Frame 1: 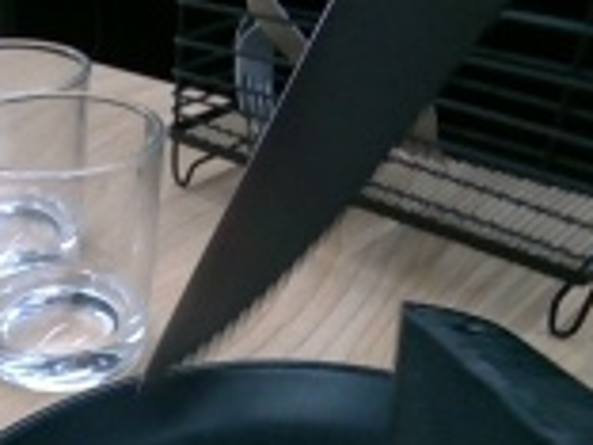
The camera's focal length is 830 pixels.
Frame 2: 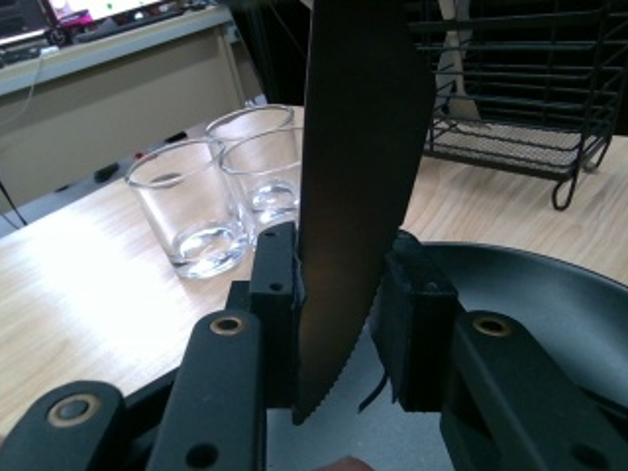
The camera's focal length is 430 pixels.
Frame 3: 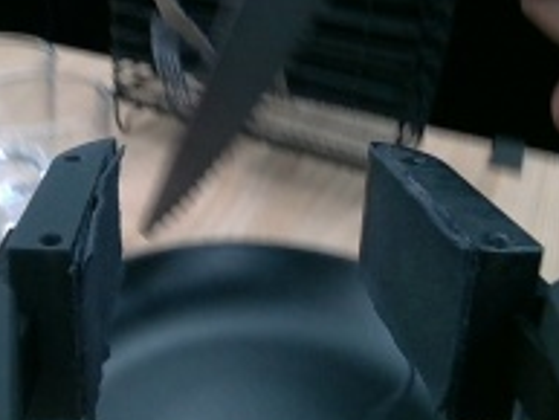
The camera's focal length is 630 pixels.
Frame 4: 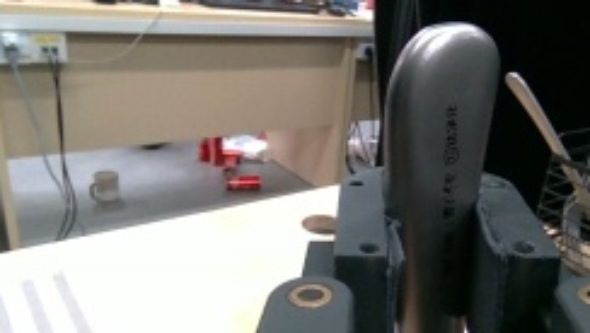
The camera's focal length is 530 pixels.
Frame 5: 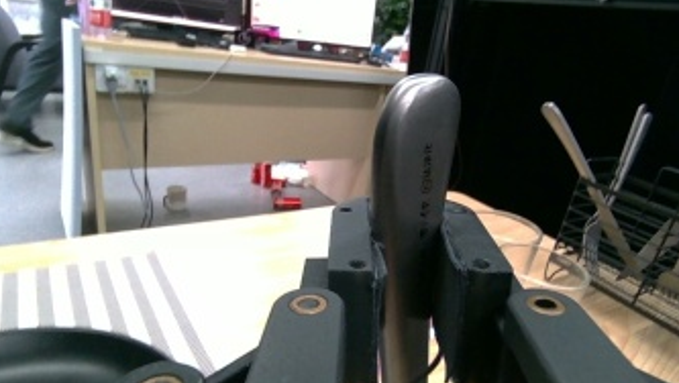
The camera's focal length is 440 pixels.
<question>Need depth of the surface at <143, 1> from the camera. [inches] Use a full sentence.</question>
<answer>From where the picture was taken, the surface at <143, 1> is about 70.2 inches away.</answer>
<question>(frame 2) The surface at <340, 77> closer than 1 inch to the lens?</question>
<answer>No.</answer>
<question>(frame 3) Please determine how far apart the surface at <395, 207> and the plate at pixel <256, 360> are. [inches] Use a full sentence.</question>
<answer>The surface at <395, 207> and the plate at pixel <256, 360> sit about 6.9 inches from each other.</answer>
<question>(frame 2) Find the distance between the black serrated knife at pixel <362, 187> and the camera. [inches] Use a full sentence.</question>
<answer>Relative to the camera, the black serrated knife at pixel <362, 187> sits at a depth of 3.3 inches.</answer>
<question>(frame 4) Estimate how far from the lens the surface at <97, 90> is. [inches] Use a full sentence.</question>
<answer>The distance from the camera to the surface at <97, 90> is 63.7 inches.</answer>
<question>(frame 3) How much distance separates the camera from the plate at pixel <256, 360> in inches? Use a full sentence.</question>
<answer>The plate at pixel <256, 360> is at a depth of 10.1 inches.</answer>
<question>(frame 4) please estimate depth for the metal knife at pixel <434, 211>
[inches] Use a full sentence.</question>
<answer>The distance from the camera to the metal knife at pixel <434, 211> is 3.4 inches.</answer>
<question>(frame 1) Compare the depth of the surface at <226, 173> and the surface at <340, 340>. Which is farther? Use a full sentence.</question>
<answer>Ranking the surface at <226, 173> and the surface at <340, 340> by depth, the farther comes out as the surface at <226, 173>.</answer>
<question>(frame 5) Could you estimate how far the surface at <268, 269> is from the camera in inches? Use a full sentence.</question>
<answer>Seen from the camera, the surface at <268, 269> lies at a depth of 17.8 inches.</answer>
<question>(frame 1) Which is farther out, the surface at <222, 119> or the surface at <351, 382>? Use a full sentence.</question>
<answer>Of the surface at <222, 119> and the surface at <351, 382>, the more distant from the viewpoint is the surface at <222, 119>.</answer>
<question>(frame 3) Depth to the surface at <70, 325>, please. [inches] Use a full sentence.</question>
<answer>The camera sees the surface at <70, 325> at a depth of 2.8 inches.</answer>
